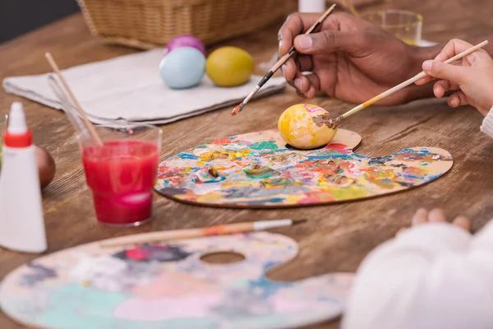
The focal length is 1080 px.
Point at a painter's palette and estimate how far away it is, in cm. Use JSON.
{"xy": [291, 171], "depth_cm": 101.7}
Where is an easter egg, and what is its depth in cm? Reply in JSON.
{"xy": [304, 127], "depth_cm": 106.2}
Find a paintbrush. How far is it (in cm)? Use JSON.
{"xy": [200, 232], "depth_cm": 90.0}
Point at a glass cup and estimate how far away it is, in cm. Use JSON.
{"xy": [122, 172], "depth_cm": 90.3}
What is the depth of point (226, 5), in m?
1.470
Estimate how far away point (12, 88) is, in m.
1.323
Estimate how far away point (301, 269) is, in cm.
86.7
